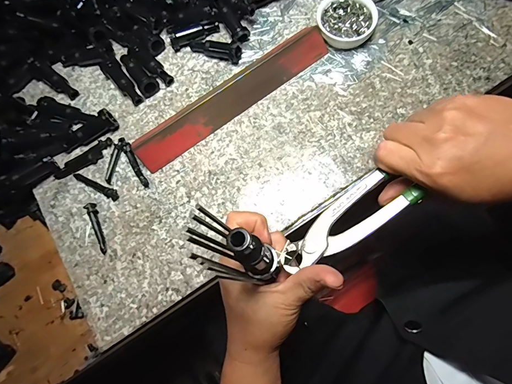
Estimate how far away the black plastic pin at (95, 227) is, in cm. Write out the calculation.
Endpoints: (87, 203), (106, 253)
Real size ≈ 5.7 cm
Size in pixels = √((106 − 87)² + (253 − 203)²) = 53 px
Focal length ≈ 320 px
Depth = focal length × real size ÷ size in pixels = 320 × 5.7 ÷ 53 = 34.4 cm
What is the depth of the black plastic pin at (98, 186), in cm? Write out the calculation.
Endpoints: (74, 174), (119, 198)
Real size ≈ 5.7 cm
Size in pixels = √((119 − 74)² + (198 − 174)²) = 51 px
Depth = focal length × real size ÷ size in pixels = 320 × 5.7 ÷ 51 = 35.8 cm
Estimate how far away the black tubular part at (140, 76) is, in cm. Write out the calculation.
Endpoints: (123, 55), (154, 94)
Real size ≈ 6.3 cm
Size in pixels = √((154 − 123)² + (94 − 55)²) = 50 px
Depth = focal length × real size ÷ size in pixels = 320 × 6.3 ÷ 50 = 40.3 cm
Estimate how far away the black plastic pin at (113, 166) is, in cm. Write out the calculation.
Endpoints: (119, 143), (107, 183)
Real size ≈ 4.8 cm
Size in pixels = √((119 − 107)² + (183 − 143)²) = 42 px
Depth = focal length × real size ÷ size in pixels = 320 × 4.8 ÷ 42 = 36.6 cm
